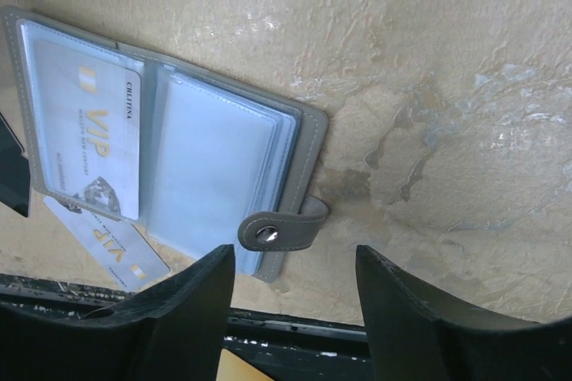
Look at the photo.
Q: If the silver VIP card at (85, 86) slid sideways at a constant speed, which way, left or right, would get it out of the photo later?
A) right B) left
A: A)
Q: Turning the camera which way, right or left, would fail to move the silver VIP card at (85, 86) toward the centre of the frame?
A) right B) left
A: A)
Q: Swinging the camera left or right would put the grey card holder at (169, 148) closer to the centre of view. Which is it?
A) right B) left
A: B)
